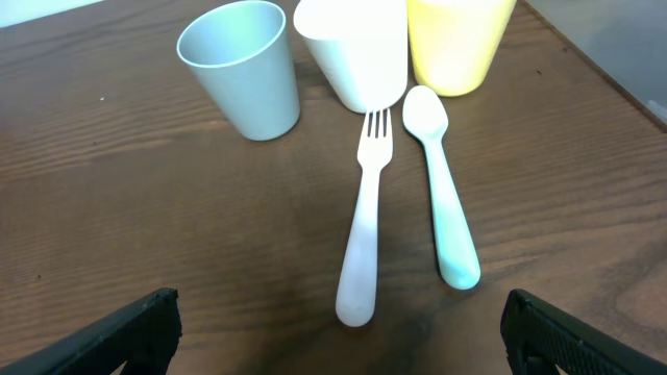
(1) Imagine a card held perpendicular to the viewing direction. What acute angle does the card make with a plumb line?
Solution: 54 degrees
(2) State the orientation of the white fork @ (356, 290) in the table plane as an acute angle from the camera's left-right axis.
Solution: 79 degrees
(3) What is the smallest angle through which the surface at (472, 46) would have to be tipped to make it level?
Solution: 79 degrees
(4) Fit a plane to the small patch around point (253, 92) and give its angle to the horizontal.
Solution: 83 degrees
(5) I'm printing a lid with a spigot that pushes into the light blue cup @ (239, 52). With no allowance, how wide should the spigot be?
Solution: 0.07 meters
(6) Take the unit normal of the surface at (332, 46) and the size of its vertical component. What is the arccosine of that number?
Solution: 77 degrees
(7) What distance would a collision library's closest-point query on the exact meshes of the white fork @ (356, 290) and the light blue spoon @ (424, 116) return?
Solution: 0.01 meters
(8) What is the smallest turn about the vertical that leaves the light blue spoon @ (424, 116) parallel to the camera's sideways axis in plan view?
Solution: 87 degrees
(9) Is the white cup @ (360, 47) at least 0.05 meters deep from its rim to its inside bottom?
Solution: yes
